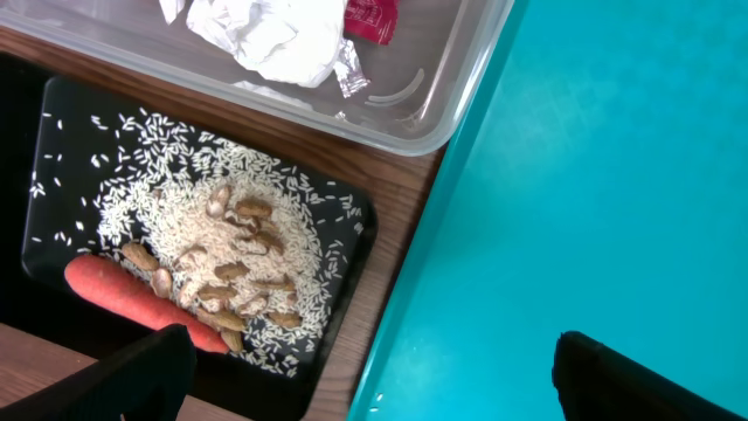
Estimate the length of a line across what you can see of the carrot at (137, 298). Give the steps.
Real span ≈ 12.5 cm
Endpoints: (67, 265), (221, 338)
Span in pixels = sqrt((221 - 67)^2 + (338 - 265)^2) = 170 px
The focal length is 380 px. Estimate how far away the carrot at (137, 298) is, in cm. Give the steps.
Distance = focal length * real span / span in pixels = 380 * 12.5 / 170 = 27.9 cm
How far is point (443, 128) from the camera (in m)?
0.225
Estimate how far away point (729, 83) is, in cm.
23.0
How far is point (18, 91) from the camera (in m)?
0.262
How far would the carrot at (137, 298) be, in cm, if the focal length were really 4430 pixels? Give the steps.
Distance = focal length * real span / span in pixels = 4430 * 12.5 / 170 = 325.7 cm
